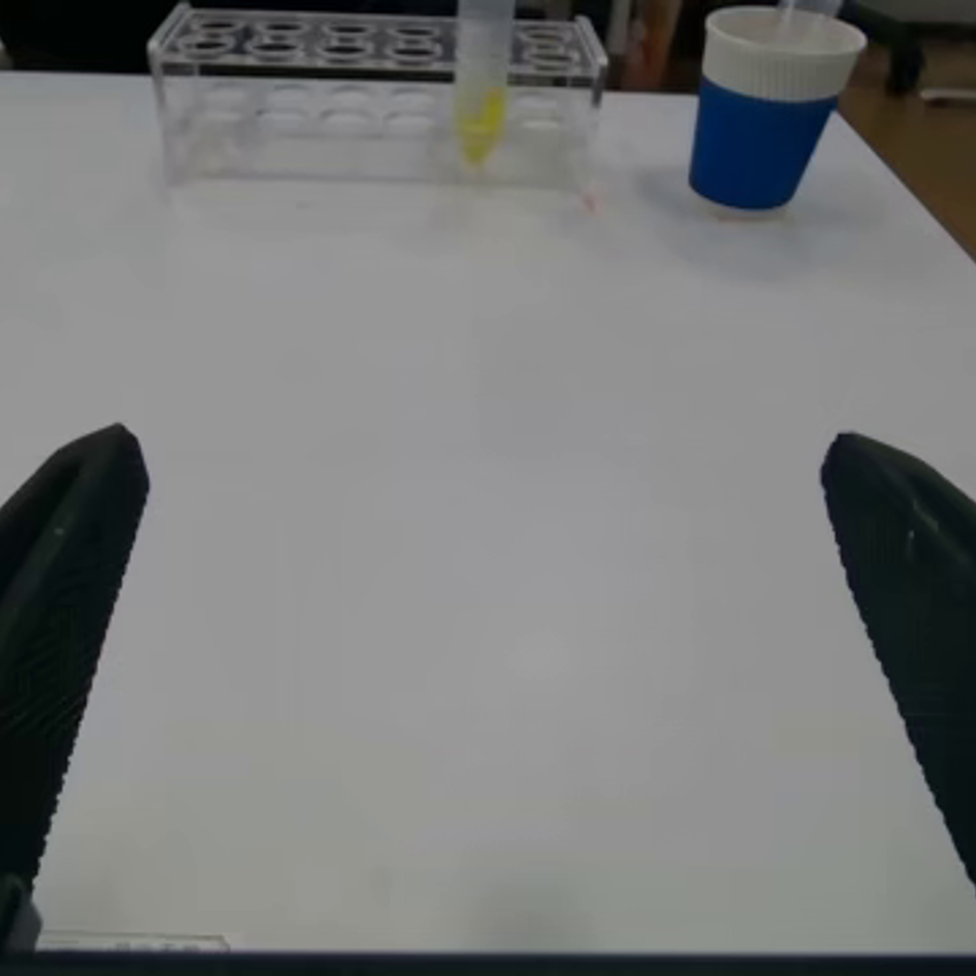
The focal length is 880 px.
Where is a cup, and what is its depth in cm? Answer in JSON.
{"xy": [779, 52], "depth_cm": 41.9}
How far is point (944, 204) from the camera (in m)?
2.155
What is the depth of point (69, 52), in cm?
120.4
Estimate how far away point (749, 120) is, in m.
0.449
